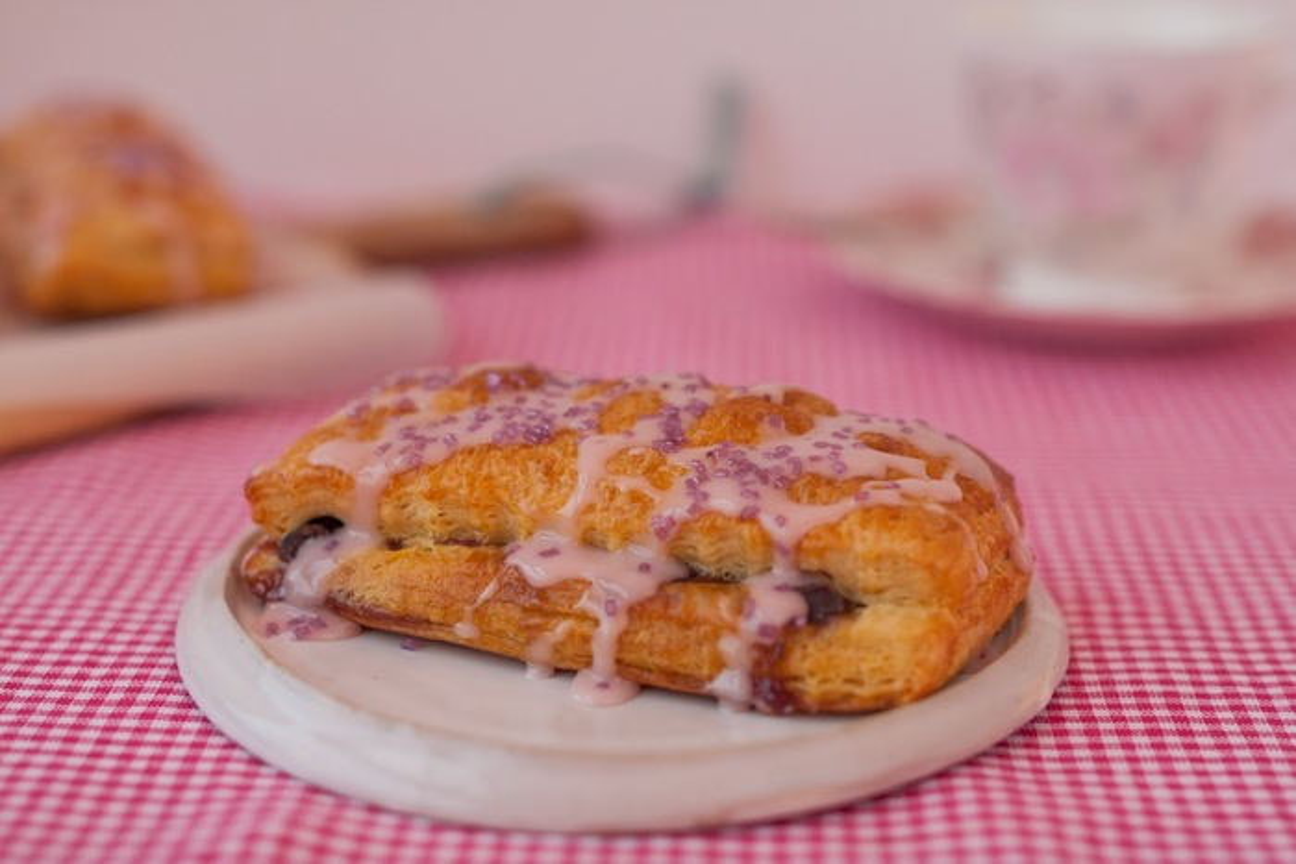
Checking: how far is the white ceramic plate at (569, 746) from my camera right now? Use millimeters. The depth is 380 millimeters.
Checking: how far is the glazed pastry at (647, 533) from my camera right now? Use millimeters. The depth is 402 millimeters.
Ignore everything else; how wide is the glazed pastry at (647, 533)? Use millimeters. Looks like 55 millimeters.
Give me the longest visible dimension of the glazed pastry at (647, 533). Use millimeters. Around 136 millimeters long.
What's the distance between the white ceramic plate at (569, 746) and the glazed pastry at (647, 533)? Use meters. Approximately 0.042 meters.
